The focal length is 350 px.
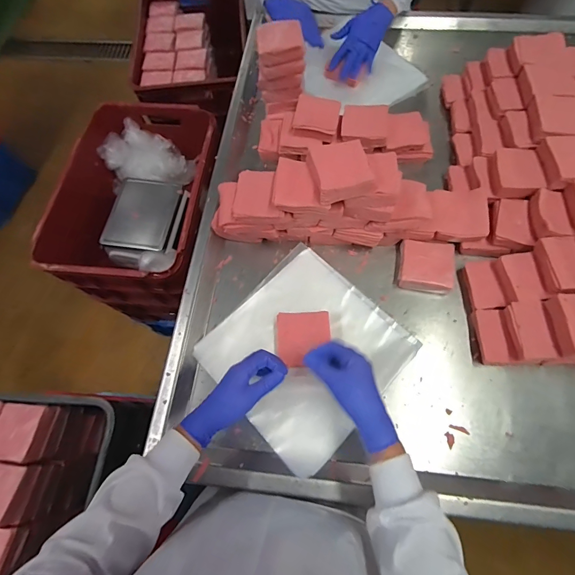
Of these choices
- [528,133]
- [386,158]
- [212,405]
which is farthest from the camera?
[528,133]

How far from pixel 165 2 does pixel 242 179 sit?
3.552 feet

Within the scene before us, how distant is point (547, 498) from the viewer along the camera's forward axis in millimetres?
520

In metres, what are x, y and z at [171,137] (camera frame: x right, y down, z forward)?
(-0.354, -0.466, 1.052)

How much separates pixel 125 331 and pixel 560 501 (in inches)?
61.55

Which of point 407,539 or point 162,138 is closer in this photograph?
point 407,539

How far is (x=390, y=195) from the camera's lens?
555 mm

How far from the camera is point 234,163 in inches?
30.54

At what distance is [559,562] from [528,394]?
1141mm

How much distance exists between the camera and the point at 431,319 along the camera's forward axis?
24.41 inches

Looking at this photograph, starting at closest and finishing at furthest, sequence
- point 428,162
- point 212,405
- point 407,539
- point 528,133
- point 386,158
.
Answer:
point 407,539
point 212,405
point 386,158
point 528,133
point 428,162

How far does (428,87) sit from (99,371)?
1.62m

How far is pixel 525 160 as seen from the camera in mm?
611

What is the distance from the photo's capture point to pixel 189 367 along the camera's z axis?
0.63m

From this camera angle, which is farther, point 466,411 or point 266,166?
point 266,166

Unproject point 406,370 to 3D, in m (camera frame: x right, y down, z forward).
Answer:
(0.205, 0.138, 0.597)

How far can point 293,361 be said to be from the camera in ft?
1.94

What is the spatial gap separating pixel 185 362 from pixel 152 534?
251mm

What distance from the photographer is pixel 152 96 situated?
41.57 inches

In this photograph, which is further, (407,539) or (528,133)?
(528,133)

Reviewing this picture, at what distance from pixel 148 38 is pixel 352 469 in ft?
4.46

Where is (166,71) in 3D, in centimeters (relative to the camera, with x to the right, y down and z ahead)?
(-38.0, -68.2, 106.1)

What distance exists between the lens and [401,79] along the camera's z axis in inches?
32.81
